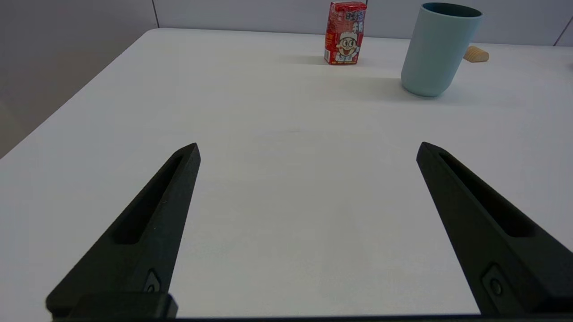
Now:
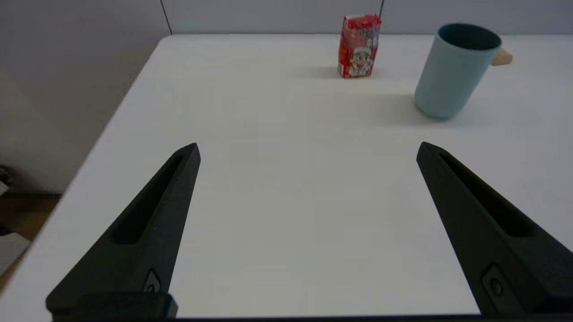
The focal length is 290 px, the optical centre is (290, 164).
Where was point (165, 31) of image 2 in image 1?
[152, 24]
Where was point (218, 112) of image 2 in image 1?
[202, 86]
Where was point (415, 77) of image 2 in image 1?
[399, 67]
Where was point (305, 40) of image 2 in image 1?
[291, 37]
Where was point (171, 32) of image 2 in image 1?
[158, 25]
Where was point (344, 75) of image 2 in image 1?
[331, 61]
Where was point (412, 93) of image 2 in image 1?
[398, 76]
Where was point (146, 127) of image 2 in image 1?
[123, 95]
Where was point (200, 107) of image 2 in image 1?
[184, 81]
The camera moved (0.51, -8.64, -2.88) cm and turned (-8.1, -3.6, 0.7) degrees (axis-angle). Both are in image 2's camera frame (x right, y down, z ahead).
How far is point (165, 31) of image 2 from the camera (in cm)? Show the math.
In image 1: (152, 24)
Lens distortion: small
Without the rotation = (152, 24) rotated by (8.1, 3.6, -0.7) degrees = (161, -24)
Shift in y = -24 - 31 = -55 px
Pixels from centre = -24 - 164 = -188 px
Depth = (focal length × move down - pixels from centre × move ahead) / shift = (290 × (-8.64) - (-188) × (-2.88)) / (-55) = (-2505.6 - 541.44) / (-55) = -3047.04 / (-55) = 55.4 cm
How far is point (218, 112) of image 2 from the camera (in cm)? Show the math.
In image 1: (202, 86)
Lens distortion: small
Without the rotation = (202, 86) rotated by (8.1, 3.6, -0.7) degrees = (217, 43)
Shift in y = 43 - 112 = -69 px
Pixels from centre = 43 - 164 = -121 px
Depth = (focal length × move down - pixels from centre × move ahead) / shift = (290 × (-8.64) - (-121) × (-2.88)) / (-69) = (-2505.6 - 348.48) / (-69) = -2854.08 / (-69) = 41.4 cm
